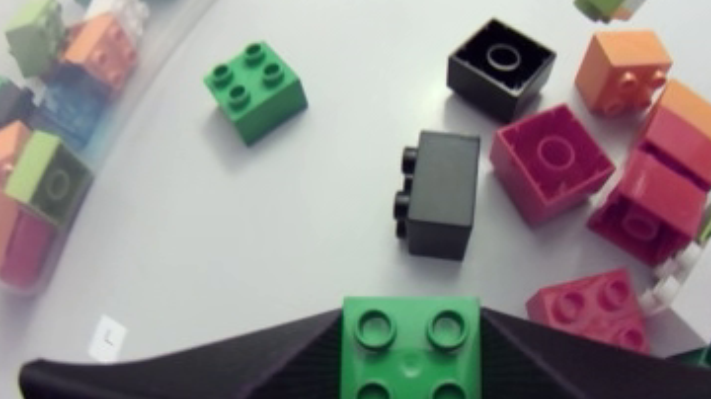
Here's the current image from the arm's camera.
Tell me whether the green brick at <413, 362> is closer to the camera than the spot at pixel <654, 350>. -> Yes
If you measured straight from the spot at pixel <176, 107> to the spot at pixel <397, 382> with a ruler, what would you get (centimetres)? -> 16
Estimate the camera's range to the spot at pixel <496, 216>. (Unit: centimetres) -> 15
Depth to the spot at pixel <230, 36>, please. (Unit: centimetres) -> 21
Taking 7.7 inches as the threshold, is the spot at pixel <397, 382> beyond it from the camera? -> No
